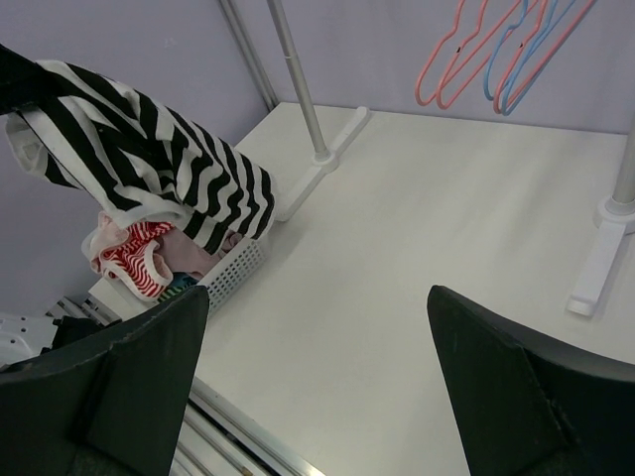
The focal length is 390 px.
Now determine: the surface at (108, 95) or the surface at (232, 310), which is farther from the camera? Probably the surface at (232, 310).
what is distance of the surface at (120, 222) to the camera
Use mm. Somewhere near 414 mm.
Is the surface at (495, 370) at a shallower depth than the surface at (67, 393)? no
Need the farther of the surface at (235, 63) and the surface at (113, 402) from the camera. That would be the surface at (235, 63).
Between the surface at (232, 310) and the surface at (495, 370), how far is it? Use mm. I'd say 620 mm.
Measure the straight-line distance from the surface at (235, 63) to the surface at (120, 222). Use mm. Close to 750 mm.
